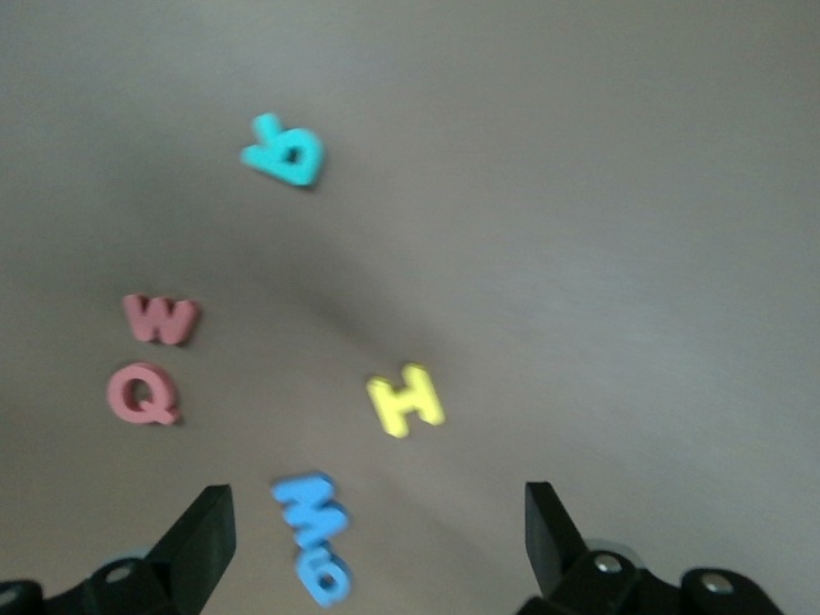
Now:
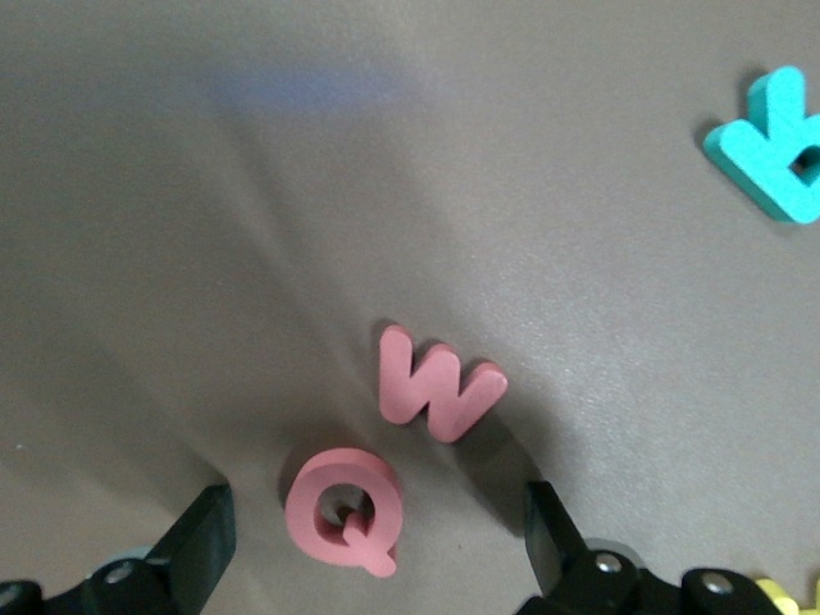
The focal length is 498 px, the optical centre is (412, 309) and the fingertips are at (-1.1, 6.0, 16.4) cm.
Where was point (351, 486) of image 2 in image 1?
[136, 379]
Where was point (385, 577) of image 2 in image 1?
[168, 423]
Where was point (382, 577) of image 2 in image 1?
[167, 424]
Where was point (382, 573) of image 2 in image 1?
[166, 421]
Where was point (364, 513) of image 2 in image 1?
[147, 392]
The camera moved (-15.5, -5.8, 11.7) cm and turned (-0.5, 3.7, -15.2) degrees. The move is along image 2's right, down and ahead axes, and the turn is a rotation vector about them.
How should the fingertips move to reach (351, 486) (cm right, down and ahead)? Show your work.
Match in image 1: (136, 379)
Lens distortion: small
With the camera's turn undone = (136, 379) rotated by (0.5, -3.7, 15.2) degrees = (84, 295)
Disparity in x = 84 - 351 = -267 px
Pixels from centre = 84 - 412 = -328 px
Depth = (focal length * move right - pixels from centre * move ahead) / disparity = (498 * (-15.5) - (-328) * 11.7) / (-267) = (-7719 - (-3837.6)) / (-267) = -3881.4 / (-267) = 14.5 cm
Right of the camera = (x - centre x) * depth / focal length = (351 - 412) * 14.5 / 498 = -1.8 cm
Down from the camera = (y - centre y) * depth / focal length = (486 - 309) * 14.5 / 498 = 5.2 cm
From the fingertips = (right, down, depth) - fingertips = (-1.8, 5.2, 14.5) - (-1.1, 6.0, 16.4) = (-0.7, -0.8, -1.9) cm
If I closed now, would that point be between the fingertips? yes
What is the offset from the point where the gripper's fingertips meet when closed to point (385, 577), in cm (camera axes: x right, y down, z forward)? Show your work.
Match in image 1: (168, 423)
Lens distortion: small
With the camera's turn undone = (168, 423) rotated by (0.5, -3.7, 15.2) degrees = (106, 348)
Disparity in x = 106 - 385 = -279 px
Pixels from centre = 106 - 412 = -306 px
Depth = (focal length * move right - pixels from centre * move ahead) / disparity = (498 * (-15.5) - (-306) * 11.7) / (-279) = (-7719 - (-3580.2)) / (-279) = -4138.8 / (-279) = 14.8 cm
Right of the camera = (x - centre x) * depth / focal length = (385 - 412) * 14.8 / 498 = -0.8 cm
Down from the camera = (y - centre y) * depth / focal length = (577 - 309) * 14.8 / 498 = 8.0 cm
From the fingertips = (right, down, depth) - fingertips = (-0.8, 8.0, 14.8) - (-1.1, 6.0, 16.4) = (0.3, 2.0, -1.6) cm
If I closed now, would that point be between the fingertips? no
